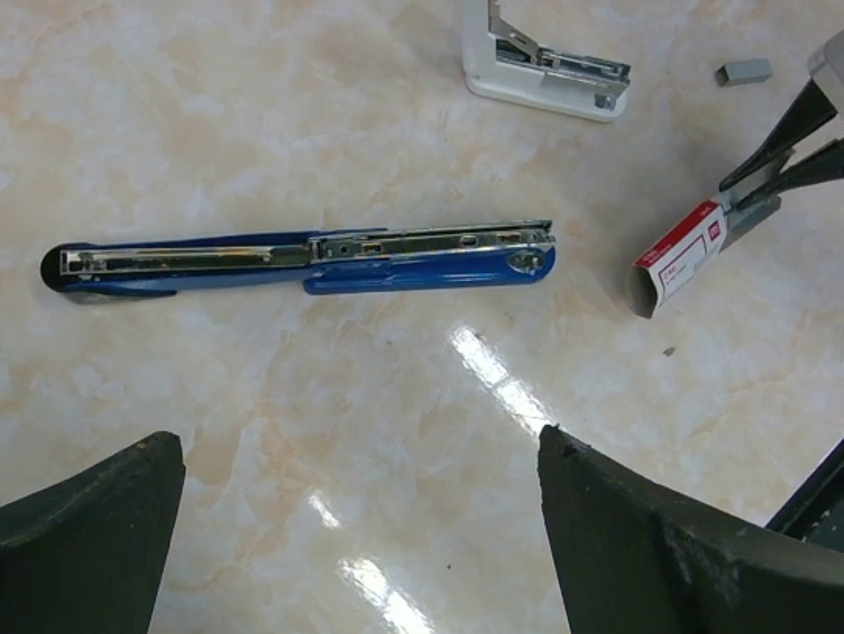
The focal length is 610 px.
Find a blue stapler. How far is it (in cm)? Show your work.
Position in the image: (506, 253)
Edge pixels: (42, 275), (554, 251)
Span in pixels = √((554 - 42)² + (275 - 251)²) = 513 px
Real span ≈ 28.8 cm
Depth = focal length · real span / span in pixels = 610 · 28.8 / 513 = 34.2 cm
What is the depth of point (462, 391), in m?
0.354
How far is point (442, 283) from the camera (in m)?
0.359
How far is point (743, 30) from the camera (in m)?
0.427
